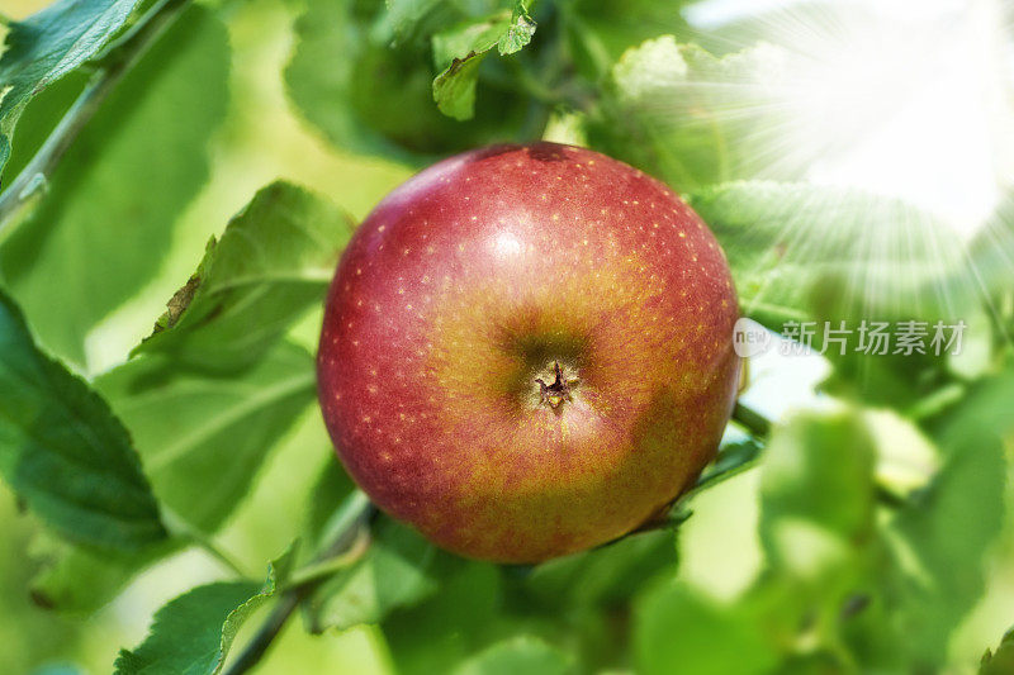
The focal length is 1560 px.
Seen from the camera, of the spot at [283, 478] and the spot at [544, 255] the further one is the spot at [283, 478].
From the look of it, the green leaf at pixel [829, 252] is 30.7 cm from the camera.
The green leaf at pixel [829, 252] and the red apple at pixel [530, 352] are 6.8 cm apart.
